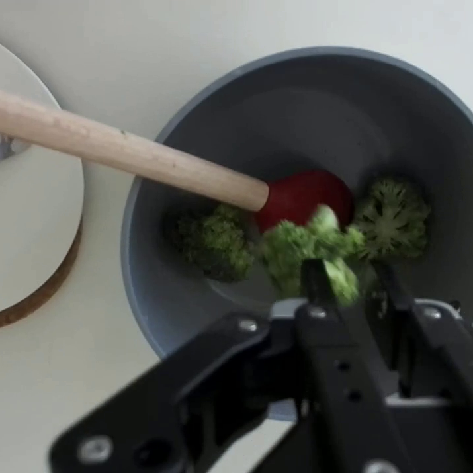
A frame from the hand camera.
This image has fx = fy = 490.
Measured across, the broccoli at x=393, y=212 comes to 0.048 m.
In this image, the depth of the broccoli at x=393, y=212 is roughly 0.335 m.
